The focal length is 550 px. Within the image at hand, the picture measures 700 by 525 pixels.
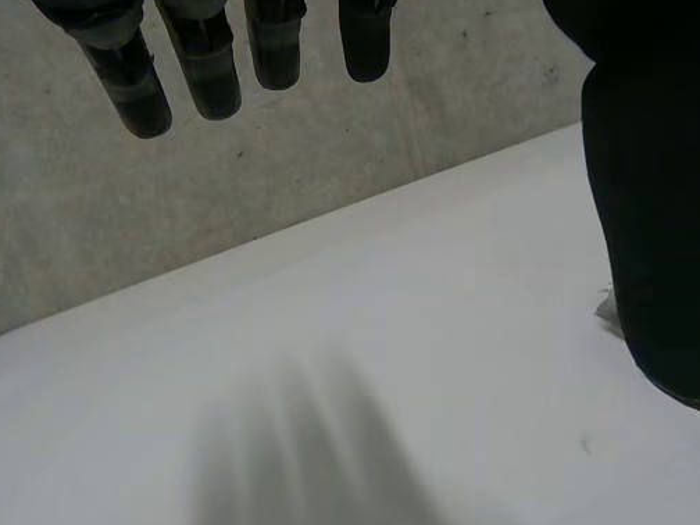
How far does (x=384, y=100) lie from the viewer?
674mm

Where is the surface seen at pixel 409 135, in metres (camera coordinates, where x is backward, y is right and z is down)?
(-0.693, 0.075, -0.160)

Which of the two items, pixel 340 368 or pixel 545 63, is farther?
pixel 545 63

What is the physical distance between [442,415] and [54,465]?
230 mm

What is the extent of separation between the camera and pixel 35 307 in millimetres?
633

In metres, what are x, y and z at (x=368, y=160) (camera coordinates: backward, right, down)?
(-0.688, 0.024, -0.127)

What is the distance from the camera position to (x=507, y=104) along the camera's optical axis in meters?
0.716

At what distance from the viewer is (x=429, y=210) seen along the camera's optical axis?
0.570m

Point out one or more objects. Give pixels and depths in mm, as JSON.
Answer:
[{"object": "grey concrete wall", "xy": [82, 215], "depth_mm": 622}, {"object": "bench", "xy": [357, 370], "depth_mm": 313}]

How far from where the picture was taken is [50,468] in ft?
1.050

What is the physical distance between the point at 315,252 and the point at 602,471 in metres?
0.395

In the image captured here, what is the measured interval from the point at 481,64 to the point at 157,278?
47.6 centimetres

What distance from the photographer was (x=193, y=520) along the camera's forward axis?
0.240 m

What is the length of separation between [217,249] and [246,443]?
0.416m

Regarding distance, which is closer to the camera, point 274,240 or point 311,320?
point 311,320

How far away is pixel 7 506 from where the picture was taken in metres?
0.297

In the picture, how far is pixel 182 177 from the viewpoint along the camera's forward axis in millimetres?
639

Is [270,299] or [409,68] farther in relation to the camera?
[409,68]
